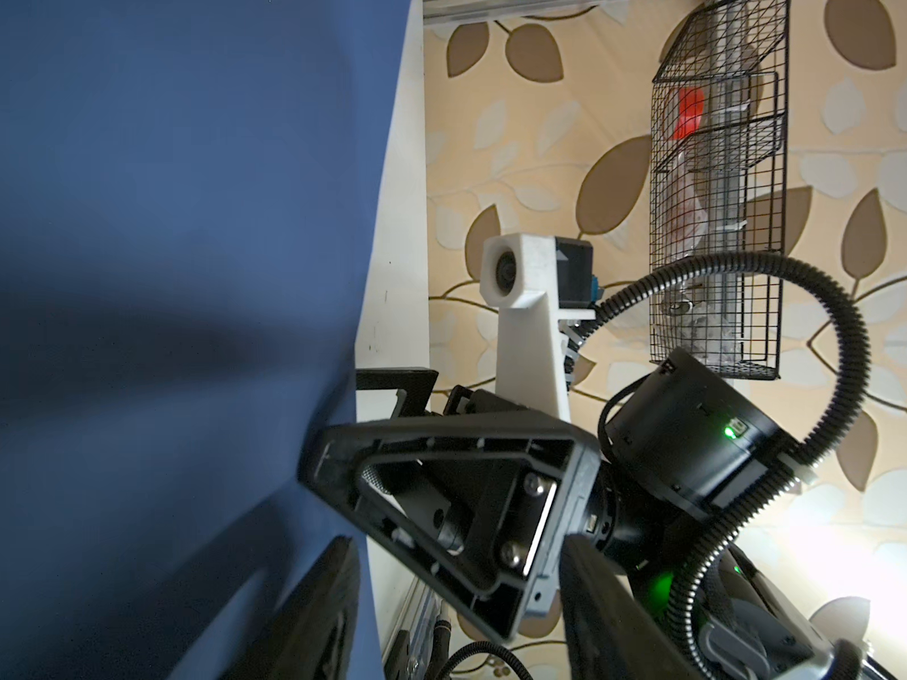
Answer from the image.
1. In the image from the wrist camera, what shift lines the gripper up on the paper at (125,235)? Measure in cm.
4.4 cm left / 7.7 cm up
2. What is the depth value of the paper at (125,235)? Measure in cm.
approx. 5.0 cm
